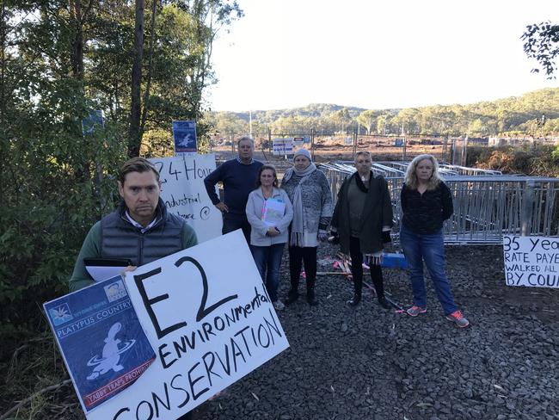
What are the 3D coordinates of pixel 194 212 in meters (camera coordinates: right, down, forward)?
(-1.34, 0.03, 5.95)

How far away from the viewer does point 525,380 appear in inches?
122

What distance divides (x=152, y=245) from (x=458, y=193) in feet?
20.4

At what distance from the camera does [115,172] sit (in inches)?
133

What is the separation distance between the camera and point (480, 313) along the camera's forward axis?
14.3 ft

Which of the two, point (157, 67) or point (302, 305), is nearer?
point (302, 305)

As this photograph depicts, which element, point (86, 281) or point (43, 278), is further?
point (43, 278)

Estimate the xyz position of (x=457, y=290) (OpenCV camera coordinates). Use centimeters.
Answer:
(240, 108, 506)

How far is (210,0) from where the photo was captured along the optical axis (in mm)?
15820

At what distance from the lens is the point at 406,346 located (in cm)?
364

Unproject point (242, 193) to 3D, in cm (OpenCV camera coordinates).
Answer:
(-44, -20, 436)

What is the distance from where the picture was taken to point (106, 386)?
1632 mm

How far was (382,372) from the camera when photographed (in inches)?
127

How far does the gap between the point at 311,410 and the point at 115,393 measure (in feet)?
5.25

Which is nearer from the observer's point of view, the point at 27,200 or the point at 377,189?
the point at 27,200

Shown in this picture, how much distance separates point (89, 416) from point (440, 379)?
2.69 meters

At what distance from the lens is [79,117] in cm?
313

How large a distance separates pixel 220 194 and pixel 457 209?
631 centimetres

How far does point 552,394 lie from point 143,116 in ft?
25.0

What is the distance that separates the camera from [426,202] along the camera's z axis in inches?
156

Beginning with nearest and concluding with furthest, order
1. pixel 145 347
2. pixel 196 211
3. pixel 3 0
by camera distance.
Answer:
pixel 145 347 → pixel 3 0 → pixel 196 211

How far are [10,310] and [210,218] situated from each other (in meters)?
3.22

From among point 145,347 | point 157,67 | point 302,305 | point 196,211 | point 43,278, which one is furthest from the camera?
point 157,67
